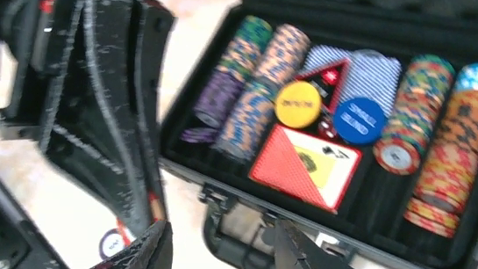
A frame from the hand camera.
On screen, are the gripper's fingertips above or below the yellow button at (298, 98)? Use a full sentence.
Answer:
In the shot, the gripper's fingertips are below the yellow button at (298, 98).
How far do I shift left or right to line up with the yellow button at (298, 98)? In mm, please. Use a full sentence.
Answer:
The side-to-side move that centers the gripper on the yellow button at (298, 98) is 69 mm right.
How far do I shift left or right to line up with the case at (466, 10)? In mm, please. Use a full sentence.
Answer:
The side-to-side move that centers the gripper on the case at (466, 10) is 217 mm right.
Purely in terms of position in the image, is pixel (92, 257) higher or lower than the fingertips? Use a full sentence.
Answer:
Pixel (92, 257) is lower in the image.
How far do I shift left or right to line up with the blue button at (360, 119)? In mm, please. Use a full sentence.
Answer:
The side-to-side move that centers the gripper on the blue button at (360, 119) is 125 mm right.
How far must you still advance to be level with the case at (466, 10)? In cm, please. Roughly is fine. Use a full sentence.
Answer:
Looking down the gripper's axis, the fingertips are behind the case at (466, 10) by 26 cm.
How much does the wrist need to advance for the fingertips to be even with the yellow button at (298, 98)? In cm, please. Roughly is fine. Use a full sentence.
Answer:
Projected onto the approach axis, the distance from the fingertips to the yellow button at (298, 98) comes to 23 cm.
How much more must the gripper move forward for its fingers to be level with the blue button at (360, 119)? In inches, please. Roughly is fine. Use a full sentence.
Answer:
In the pointing direction, the distance still to close between the jaws and the blue button at (360, 119) is 8 in.
